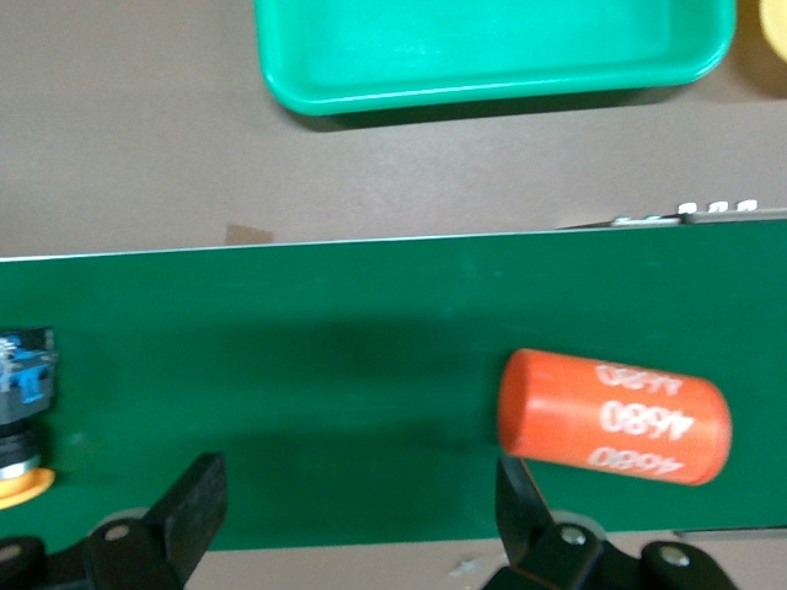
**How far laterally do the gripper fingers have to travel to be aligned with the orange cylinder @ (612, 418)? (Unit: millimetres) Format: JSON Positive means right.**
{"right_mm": 98}

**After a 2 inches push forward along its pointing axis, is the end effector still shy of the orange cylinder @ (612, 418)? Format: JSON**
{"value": false}

